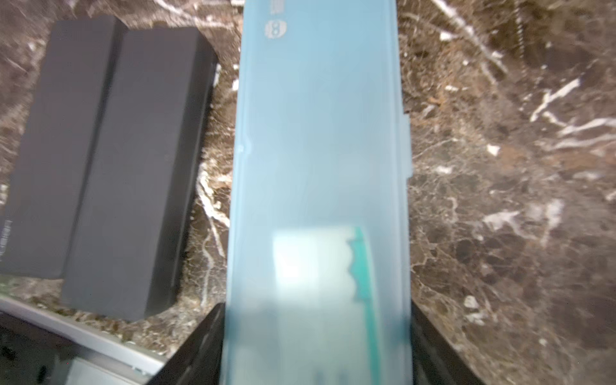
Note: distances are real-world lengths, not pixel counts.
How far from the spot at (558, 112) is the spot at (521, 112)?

~2.1 cm

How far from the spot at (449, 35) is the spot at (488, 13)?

~3.0 cm

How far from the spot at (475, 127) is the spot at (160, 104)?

~21.7 cm

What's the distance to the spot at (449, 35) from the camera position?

I'd estimate 15.6 cm.

